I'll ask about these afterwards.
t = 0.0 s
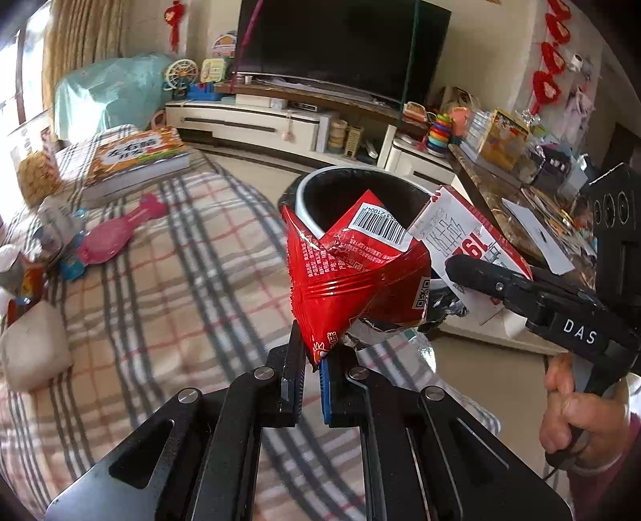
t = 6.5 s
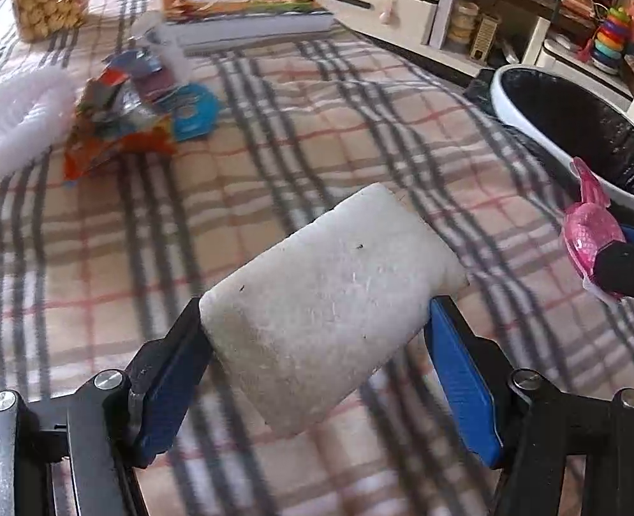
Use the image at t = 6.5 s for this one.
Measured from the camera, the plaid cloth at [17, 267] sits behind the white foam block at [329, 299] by 4.5 cm.
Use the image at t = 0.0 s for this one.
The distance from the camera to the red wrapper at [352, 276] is 8.9 cm.
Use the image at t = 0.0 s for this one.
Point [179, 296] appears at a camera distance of 17.2 cm.
